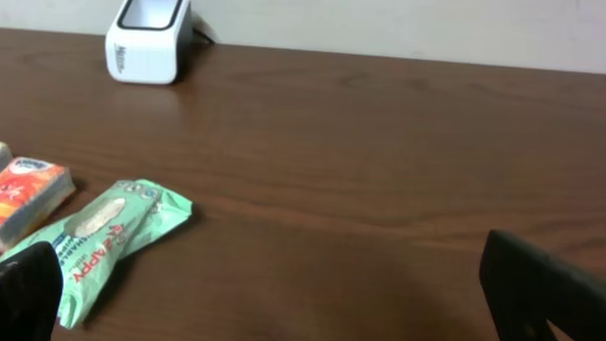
(1) How far left or right of the fingertips is the mint-green packet seen at column 137, row 210? Report lengths in mm.
Solution: left 90mm
(2) How much farther forward along the gripper's axis is the mint-green packet seen at column 137, row 210 than the fingertips? Report lengths in mm.
Solution: roughly 168mm
